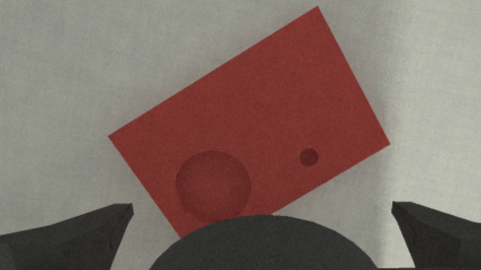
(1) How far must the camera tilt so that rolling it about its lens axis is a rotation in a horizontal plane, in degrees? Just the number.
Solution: 8
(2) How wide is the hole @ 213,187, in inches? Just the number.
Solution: 1.4
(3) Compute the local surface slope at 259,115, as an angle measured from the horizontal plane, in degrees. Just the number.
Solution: 0
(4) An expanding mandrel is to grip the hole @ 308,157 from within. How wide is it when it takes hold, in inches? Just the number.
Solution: 0.3
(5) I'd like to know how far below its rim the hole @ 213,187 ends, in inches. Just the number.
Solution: 0.2
